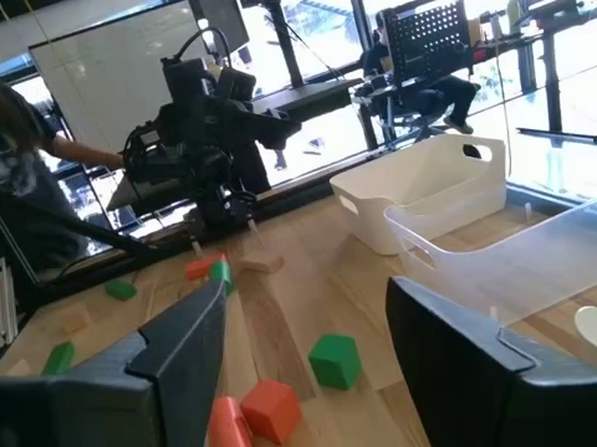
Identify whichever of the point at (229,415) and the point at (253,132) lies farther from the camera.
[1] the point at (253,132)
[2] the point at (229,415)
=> 1
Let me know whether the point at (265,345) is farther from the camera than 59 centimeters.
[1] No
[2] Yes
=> 1
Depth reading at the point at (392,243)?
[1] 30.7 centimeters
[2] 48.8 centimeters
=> 2
